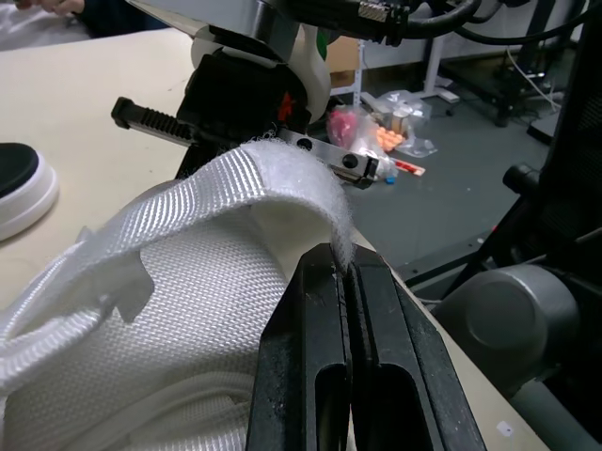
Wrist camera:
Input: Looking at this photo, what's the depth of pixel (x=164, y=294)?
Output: 3.6 in.
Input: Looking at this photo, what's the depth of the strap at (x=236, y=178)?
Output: 2.7 in.
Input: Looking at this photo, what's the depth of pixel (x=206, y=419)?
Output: 3.6 in.
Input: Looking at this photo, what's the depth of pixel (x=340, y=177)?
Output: 6.4 in.
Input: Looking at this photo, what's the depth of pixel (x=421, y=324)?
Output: 2.6 in.
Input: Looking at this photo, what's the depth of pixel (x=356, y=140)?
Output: 58.3 in.
